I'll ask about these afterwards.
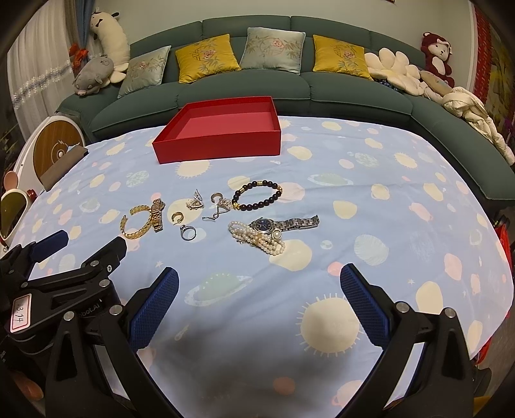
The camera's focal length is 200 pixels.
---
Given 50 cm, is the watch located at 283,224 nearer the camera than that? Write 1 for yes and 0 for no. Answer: 1
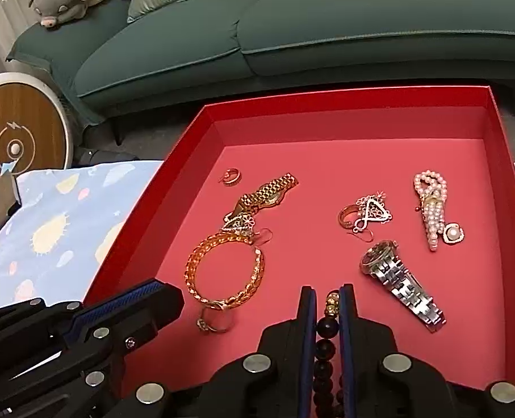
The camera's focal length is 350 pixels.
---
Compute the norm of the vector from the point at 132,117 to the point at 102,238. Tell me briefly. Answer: They're about 130.4 cm apart.
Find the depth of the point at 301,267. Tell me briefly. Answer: It's roughly 21.6 cm from the lens.
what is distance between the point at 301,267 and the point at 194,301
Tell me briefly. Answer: Approximately 7.5 cm.
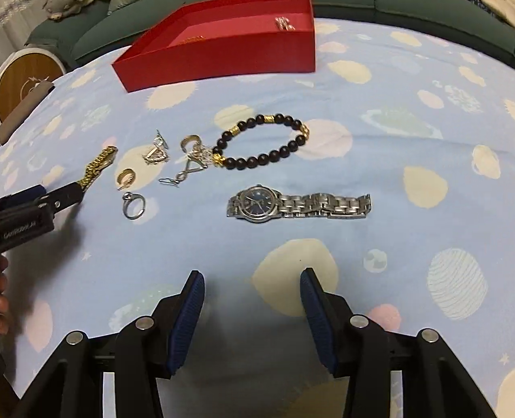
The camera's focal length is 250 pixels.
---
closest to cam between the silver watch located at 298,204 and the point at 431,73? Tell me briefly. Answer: The silver watch located at 298,204 is nearer.
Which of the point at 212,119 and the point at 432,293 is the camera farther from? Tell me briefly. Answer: The point at 212,119 is the farther one.
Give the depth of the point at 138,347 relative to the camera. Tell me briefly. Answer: I'd say 6.0 cm.
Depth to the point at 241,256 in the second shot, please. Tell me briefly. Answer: 23.8 cm from the camera.
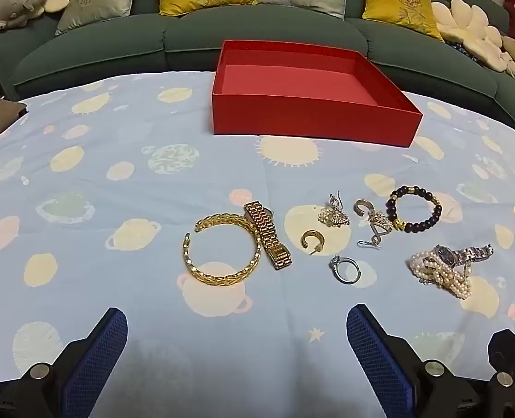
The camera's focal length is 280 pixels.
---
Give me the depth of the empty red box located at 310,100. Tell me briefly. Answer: I'd say 27.3 cm.
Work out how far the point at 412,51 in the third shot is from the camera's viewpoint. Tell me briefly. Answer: 23.8 cm from the camera.
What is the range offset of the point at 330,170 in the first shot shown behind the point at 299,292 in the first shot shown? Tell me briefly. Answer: It's 13.2 cm deeper.
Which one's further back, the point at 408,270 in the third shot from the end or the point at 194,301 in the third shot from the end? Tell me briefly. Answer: My answer is the point at 194,301 in the third shot from the end.
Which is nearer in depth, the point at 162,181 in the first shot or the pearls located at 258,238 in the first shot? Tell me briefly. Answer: The nearer one is the pearls located at 258,238 in the first shot.
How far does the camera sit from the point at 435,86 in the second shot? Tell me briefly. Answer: Maybe 21.1 cm.
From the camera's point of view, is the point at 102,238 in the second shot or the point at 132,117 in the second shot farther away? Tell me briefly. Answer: the point at 132,117 in the second shot
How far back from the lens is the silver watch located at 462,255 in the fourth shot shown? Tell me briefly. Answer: Estimated at 20.8 cm.
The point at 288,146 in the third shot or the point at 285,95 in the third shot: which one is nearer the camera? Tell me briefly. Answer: That's the point at 288,146 in the third shot.
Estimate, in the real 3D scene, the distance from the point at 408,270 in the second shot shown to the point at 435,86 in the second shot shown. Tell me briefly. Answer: 13.3 cm
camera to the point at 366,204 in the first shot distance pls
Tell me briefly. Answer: Roughly 25.8 cm.
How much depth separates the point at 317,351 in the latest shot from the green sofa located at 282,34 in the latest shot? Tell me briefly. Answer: About 66.6 cm further away.
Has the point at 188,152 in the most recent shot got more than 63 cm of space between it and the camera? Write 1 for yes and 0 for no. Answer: 0
